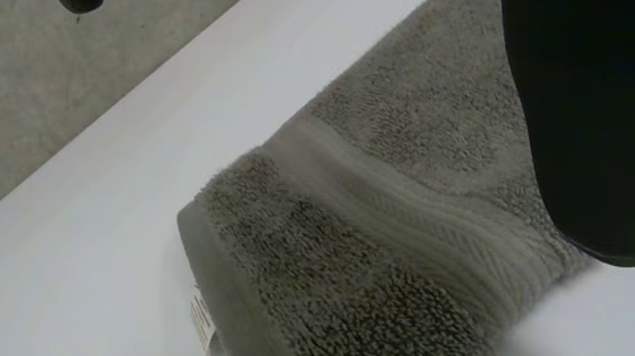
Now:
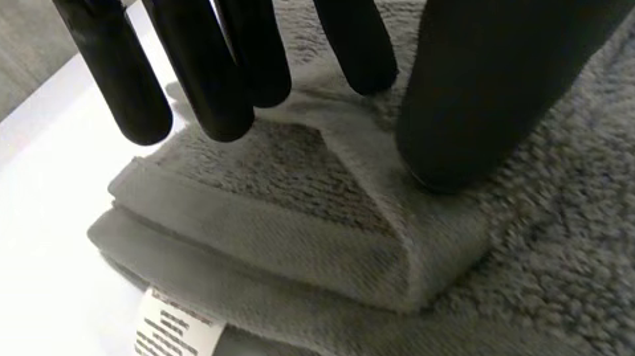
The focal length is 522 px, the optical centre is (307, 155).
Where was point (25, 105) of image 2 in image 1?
out of view
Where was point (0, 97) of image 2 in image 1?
out of view
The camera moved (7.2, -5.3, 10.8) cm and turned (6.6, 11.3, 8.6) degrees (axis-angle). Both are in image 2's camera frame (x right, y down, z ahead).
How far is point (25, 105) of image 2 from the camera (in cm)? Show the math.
Same point in image 1: out of view, so can't triangulate
Depth: about 54.0 cm
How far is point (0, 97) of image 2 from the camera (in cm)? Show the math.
Same point in image 1: out of view, so can't triangulate
Depth: about 54.9 cm
